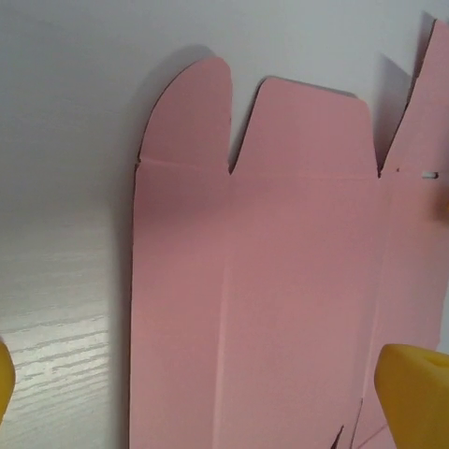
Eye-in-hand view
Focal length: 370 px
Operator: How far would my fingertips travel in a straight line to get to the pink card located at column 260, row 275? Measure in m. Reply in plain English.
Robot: Straight-line range from the fingertips to the pink card located at column 260, row 275: 0.064 m.
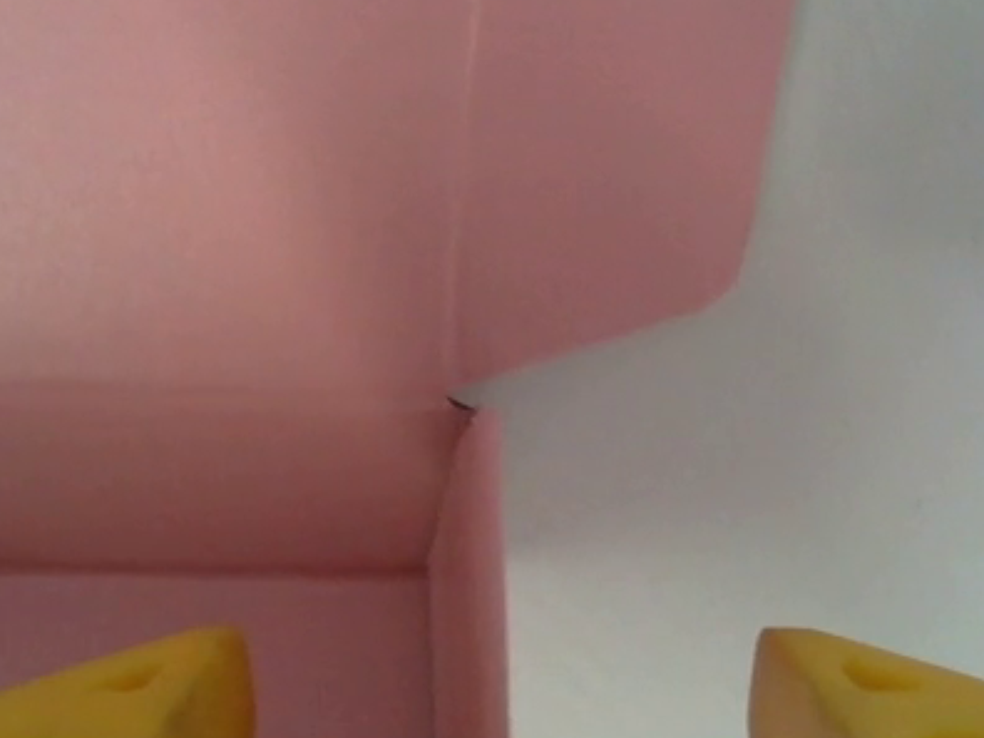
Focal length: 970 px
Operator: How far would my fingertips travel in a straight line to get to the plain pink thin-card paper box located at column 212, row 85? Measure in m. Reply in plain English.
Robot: Straight-line range from the fingertips to the plain pink thin-card paper box: 0.068 m.
